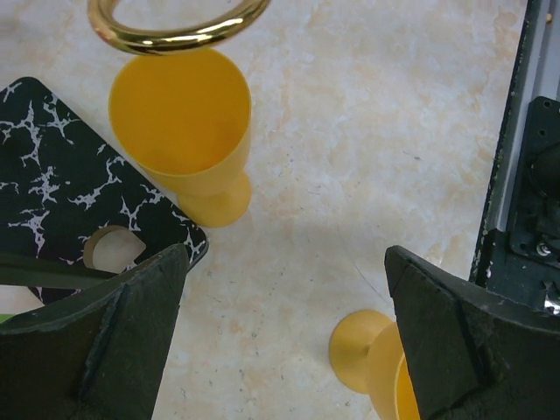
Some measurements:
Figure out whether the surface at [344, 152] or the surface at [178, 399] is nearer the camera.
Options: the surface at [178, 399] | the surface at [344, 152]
the surface at [178, 399]
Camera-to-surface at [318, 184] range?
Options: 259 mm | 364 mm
364 mm
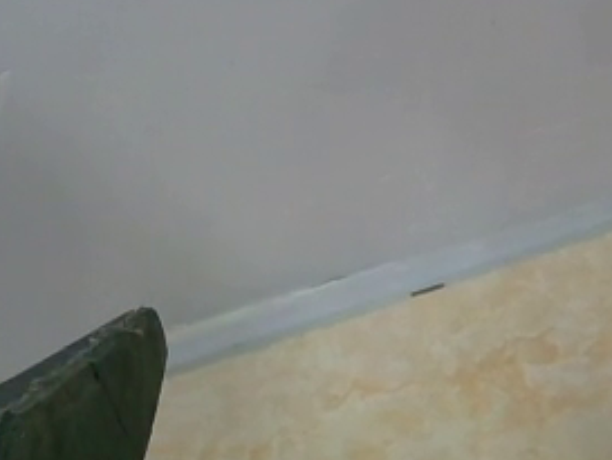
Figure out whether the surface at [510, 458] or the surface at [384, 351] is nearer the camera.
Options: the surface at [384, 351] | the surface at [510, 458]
the surface at [510, 458]
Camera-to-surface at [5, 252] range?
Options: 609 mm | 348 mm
609 mm
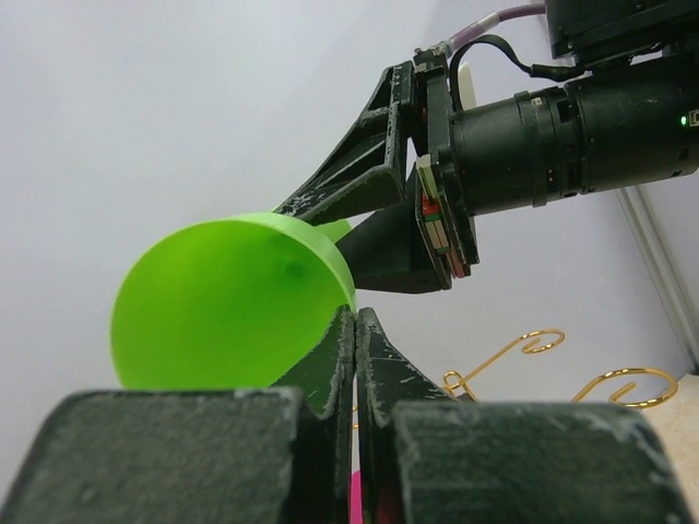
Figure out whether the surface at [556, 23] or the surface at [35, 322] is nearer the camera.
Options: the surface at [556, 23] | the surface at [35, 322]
the surface at [556, 23]
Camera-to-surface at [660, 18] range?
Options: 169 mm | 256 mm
169 mm
